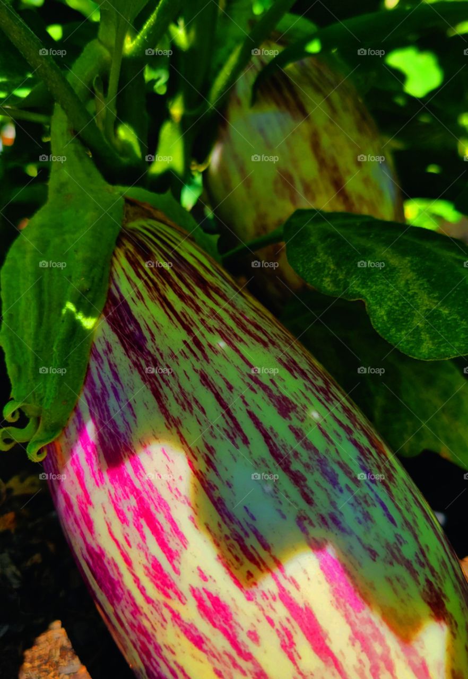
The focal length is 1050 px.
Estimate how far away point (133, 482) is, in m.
0.34
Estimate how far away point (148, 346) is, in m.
0.36
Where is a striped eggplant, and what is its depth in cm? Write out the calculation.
Location: (294, 161)
Opposite edges: (253, 289), (327, 63)
Size in pixels = √((327 - 253)² + (289 - 63)²) = 238 px
True size ≈ 10.5 cm
Depth = focal length × true size / size in pixels = 1050 × 10.5 / 238 = 46.3 cm
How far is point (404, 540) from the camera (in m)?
0.34
